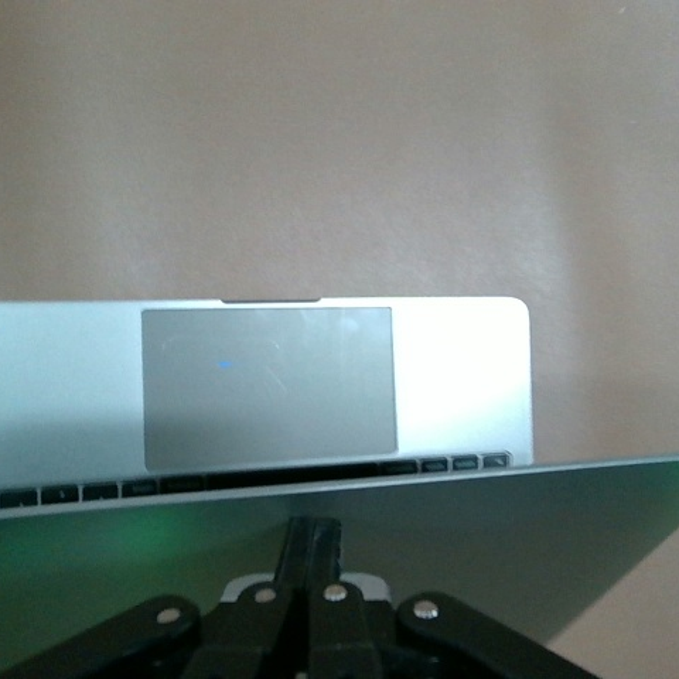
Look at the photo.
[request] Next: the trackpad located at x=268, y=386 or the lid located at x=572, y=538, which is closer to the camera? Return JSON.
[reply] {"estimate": "lid"}
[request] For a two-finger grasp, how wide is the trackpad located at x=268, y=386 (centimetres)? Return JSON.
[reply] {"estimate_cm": 8.4}
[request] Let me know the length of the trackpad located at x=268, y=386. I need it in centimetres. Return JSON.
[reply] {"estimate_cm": 13.5}
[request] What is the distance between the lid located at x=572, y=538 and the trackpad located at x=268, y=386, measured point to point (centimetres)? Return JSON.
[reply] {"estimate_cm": 16.7}
